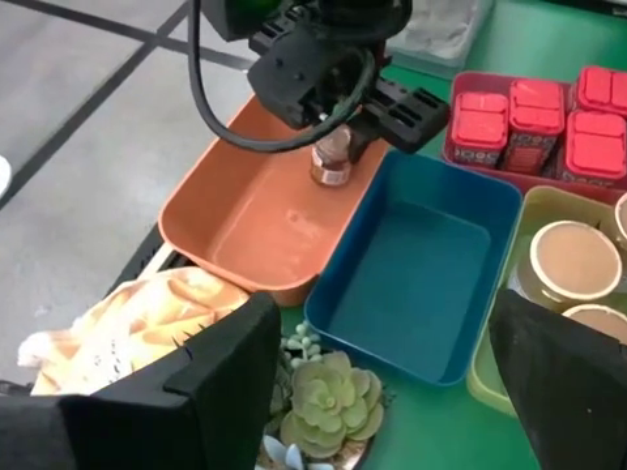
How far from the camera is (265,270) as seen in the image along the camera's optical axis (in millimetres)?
440

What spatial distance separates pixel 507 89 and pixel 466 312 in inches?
8.99

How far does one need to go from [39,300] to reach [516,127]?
4.765 feet

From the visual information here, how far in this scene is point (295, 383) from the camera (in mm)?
304

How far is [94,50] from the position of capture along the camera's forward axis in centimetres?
201.8

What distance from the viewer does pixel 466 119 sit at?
0.381m

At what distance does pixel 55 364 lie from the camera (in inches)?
14.82

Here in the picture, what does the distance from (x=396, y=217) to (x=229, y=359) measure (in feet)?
1.283

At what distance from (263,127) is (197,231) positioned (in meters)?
0.133

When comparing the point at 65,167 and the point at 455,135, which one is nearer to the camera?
the point at 455,135

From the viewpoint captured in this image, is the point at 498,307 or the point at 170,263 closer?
the point at 498,307

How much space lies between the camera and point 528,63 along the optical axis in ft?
1.752

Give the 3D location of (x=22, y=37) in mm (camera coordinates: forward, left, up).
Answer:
(2138, 1392, 951)

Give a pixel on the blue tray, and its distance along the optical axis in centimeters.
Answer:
(421, 282), 41.3 centimeters

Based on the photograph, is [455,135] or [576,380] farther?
[455,135]

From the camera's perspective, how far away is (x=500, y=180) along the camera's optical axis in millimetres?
363

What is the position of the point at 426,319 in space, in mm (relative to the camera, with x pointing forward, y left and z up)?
(393, -107, -80)

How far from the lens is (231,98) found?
1.635 metres
